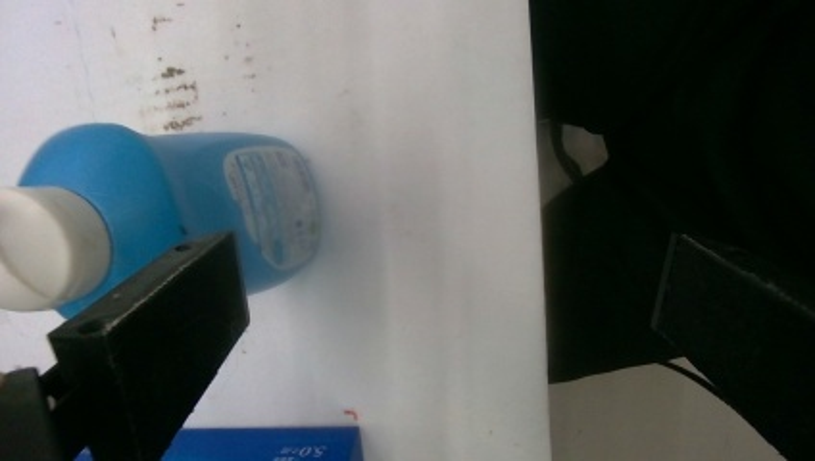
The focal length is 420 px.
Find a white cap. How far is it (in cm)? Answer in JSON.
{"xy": [49, 246], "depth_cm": 10.3}
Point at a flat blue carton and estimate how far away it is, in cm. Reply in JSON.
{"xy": [268, 442], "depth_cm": 30.3}
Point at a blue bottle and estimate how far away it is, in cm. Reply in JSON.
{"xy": [202, 206], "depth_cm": 15.2}
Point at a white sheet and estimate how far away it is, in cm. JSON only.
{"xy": [423, 116], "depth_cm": 27.3}
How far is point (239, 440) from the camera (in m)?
0.307
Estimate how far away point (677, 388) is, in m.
0.985
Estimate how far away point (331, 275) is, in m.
0.295
